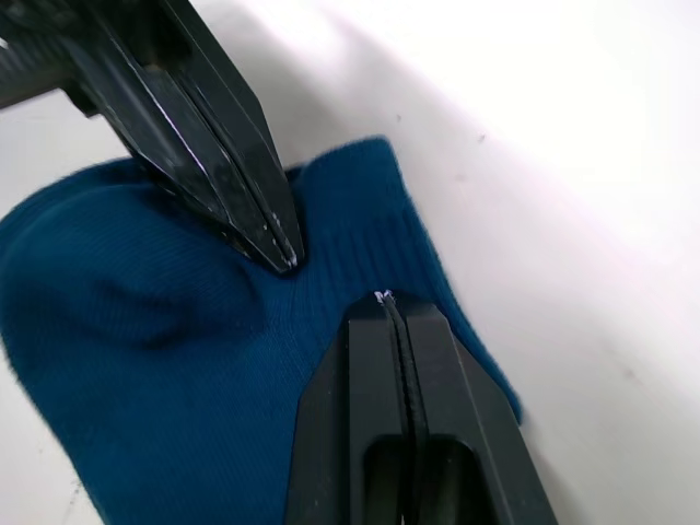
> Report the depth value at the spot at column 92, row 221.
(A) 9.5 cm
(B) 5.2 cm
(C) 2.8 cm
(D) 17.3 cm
A
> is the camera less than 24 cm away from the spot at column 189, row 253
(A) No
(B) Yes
B
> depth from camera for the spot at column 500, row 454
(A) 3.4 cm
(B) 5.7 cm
B
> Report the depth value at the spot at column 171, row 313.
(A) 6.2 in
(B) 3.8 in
B
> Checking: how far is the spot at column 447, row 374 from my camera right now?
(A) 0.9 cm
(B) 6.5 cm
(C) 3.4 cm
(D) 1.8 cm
B
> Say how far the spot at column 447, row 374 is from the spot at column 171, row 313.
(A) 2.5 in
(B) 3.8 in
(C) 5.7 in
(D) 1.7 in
A
